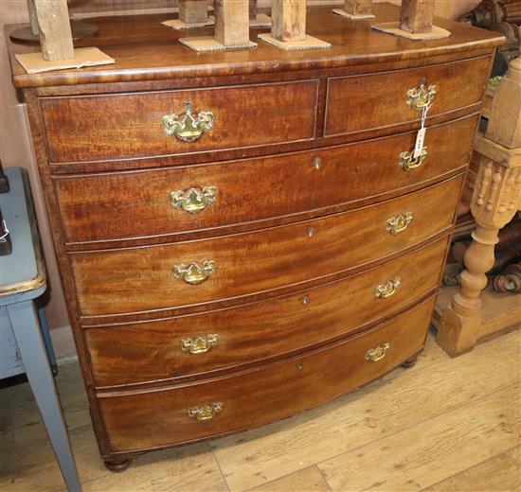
Input: How much distance separates the camera from the mahogany chest of drawers at (x=248, y=216)? Answer in a sentence.
Output: The camera's distance to the mahogany chest of drawers at (x=248, y=216) comes out to 2.0 meters.
Input: Estimate the true distance between the string on tag at (x=421, y=132) and the turned wooden leg at (x=468, y=295). Answer in a sentence.
Output: The vector from the string on tag at (x=421, y=132) to the turned wooden leg at (x=468, y=295) has a length of 0.8 meters.
Input: Work out how far the string on tag is from the camera's viewpoint. Answer in a sentence.
Output: The camera's distance to the string on tag comes out to 2.1 meters.
Input: Which is farther away in this picture, the surface at (x=70, y=256) or the turned wooden leg at (x=468, y=295)? Answer in a sentence.
Output: From the camera's viewpoint, the farther of the surface at (x=70, y=256) and the turned wooden leg at (x=468, y=295) is the turned wooden leg at (x=468, y=295).
Input: does the surface at (x=515, y=404) sit closer to the lens than the surface at (x=16, y=326) does
Answer yes or no.
Output: No
Input: What's the z-distance of the drawer front at (x=254, y=186) from the camera? Answer in a sentence.
Output: The drawer front at (x=254, y=186) sits 1.9 meters from the camera.
Input: From the camera, how far is the wooden table leg at (x=44, y=385)? Answer in a sentence.
Output: The camera's distance to the wooden table leg at (x=44, y=385) comes out to 2.0 meters.
